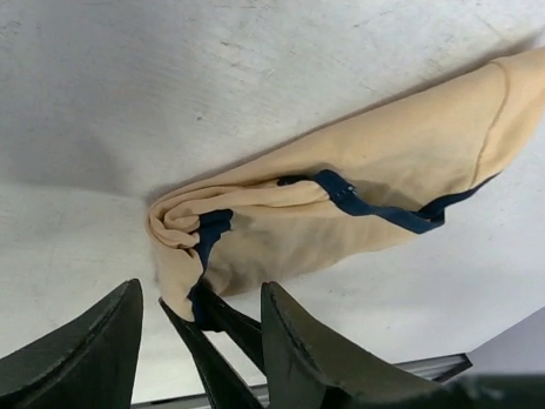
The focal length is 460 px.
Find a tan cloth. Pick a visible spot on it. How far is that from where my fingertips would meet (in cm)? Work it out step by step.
Where the fingertips would meet: at (202, 289), depth ≈ 14.9 cm
Tan cloth: at (425, 147), depth ≈ 19.5 cm
Ahead = object depth − fingertip depth = 19.5 − 14.9 = 4.6 cm
Right of the fingertips ≈ 9.3 cm
Down from the fingertips ≈ -5.5 cm
Total distance = √(ahead² + right² + down²) = √(4.6² + 9.3² + (-5.5)²) = 11.7 cm
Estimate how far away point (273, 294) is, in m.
0.128
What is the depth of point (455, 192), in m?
0.235
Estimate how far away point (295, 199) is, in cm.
17.8
